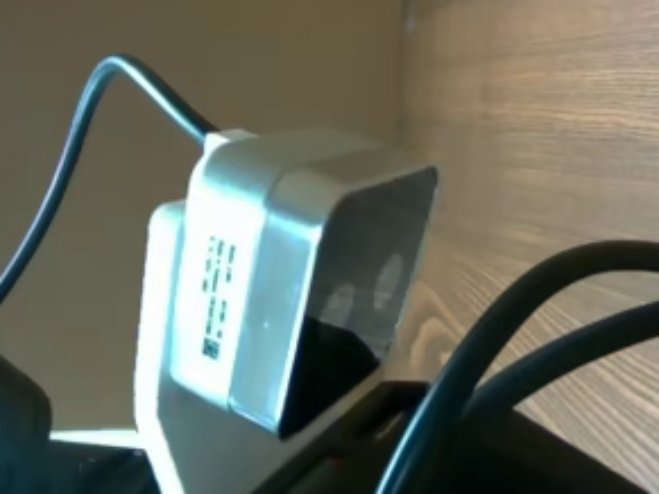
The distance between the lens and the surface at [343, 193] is 11.3 centimetres.
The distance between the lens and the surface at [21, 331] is 86.7 centimetres.
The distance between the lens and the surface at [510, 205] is 57.8 centimetres.
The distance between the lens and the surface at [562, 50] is 50.3 centimetres.
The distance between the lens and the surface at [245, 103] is 84.9 centimetres.
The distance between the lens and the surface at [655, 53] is 40.3 centimetres.
